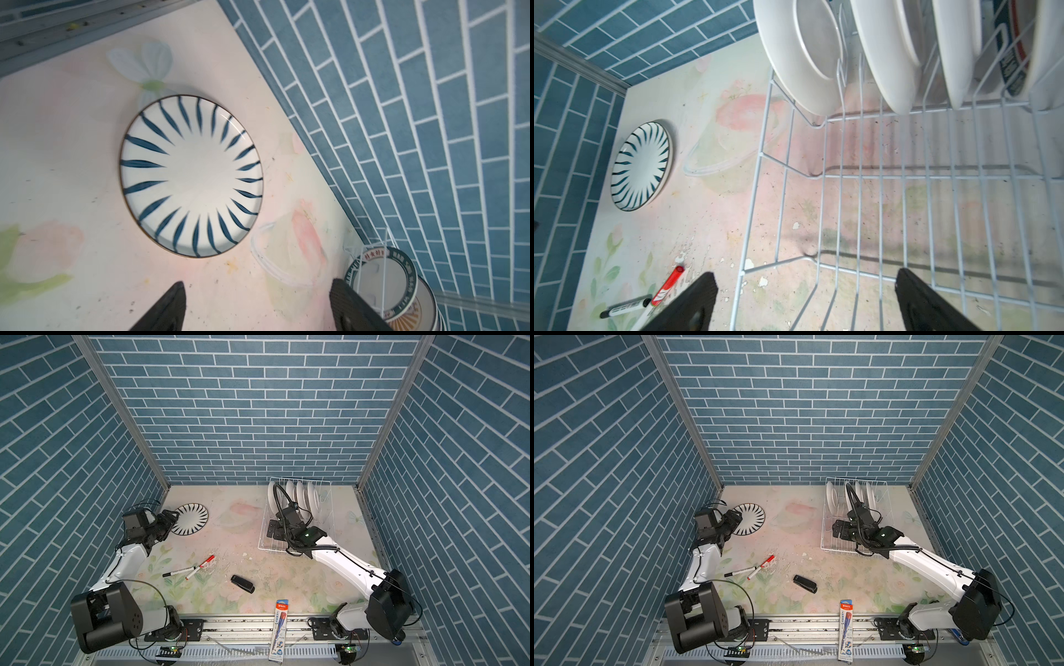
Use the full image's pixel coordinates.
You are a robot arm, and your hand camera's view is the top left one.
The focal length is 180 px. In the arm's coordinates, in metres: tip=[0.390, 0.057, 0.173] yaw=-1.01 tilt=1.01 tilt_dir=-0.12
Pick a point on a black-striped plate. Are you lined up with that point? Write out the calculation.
Black-striped plate: pixel (191, 175)
Going straight down, the gripper lands at: (149, 259)
Offset right in the picture ≈ 0.038 m
Offset up in the picture ≈ 0.098 m
Picture right, in the arm's axes = (cos(yaw), sin(yaw)) = (cos(-1.01), sin(-1.01)) = (0.532, -0.847)
Picture up, in the arm's axes = (-sin(yaw), cos(yaw)) = (0.847, 0.532)
Move = offset right · picture right + offset up · picture up = 0.038 · (0.532, -0.847) + 0.098 · (0.847, 0.532) = (0.103, 0.020) m
Goal = tip + move = (0.390, 0.057) + (0.103, 0.020) = (0.493, 0.077) m
Distance to move = √(0.103² + 0.020²) = 0.105 m
Lined up (within 0.02 m)? 0.105 ≥ 0.02, so no
